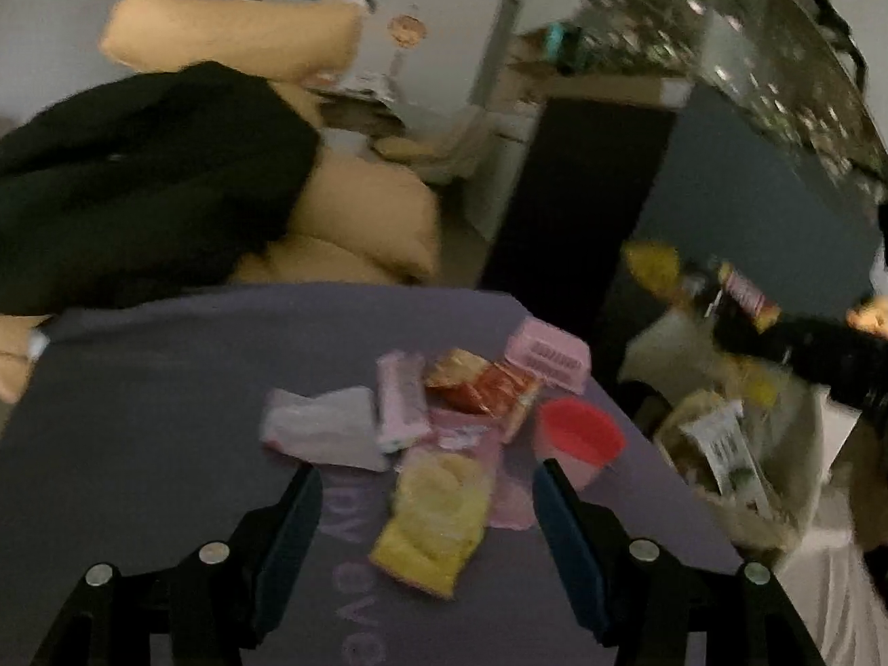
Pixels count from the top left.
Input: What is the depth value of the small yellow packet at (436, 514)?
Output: I'd estimate 21.6 cm.
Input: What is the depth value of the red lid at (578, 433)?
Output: I'd estimate 28.2 cm.
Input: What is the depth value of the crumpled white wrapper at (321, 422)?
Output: I'd estimate 26.5 cm.
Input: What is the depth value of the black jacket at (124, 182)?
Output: I'd estimate 38.4 cm.
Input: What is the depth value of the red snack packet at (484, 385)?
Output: I'd estimate 30.9 cm.
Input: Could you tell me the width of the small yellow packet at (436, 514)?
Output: Looks like 5.3 cm.
